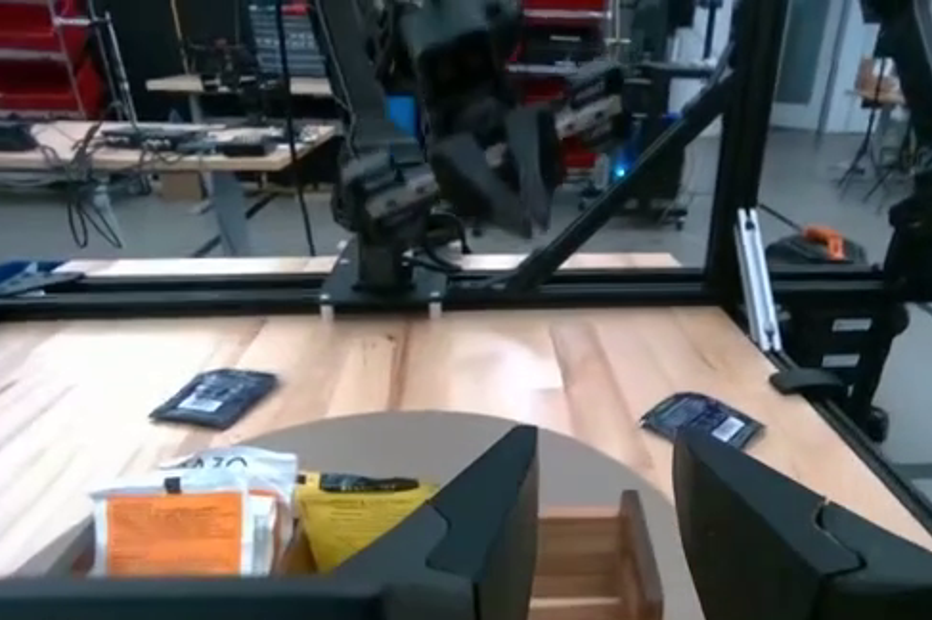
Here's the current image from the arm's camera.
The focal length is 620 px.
The left/right displacement of the orange sachet at (x=171, y=527) relative to the tool tip is one hundred sixty-nine millimetres left.
The camera sees the orange sachet at (x=171, y=527) at a depth of two hundred fifty-six millimetres.
The gripper's vertical error to the orange sachet at (x=171, y=527), expressed in its own frame, is one hundred one millimetres down.
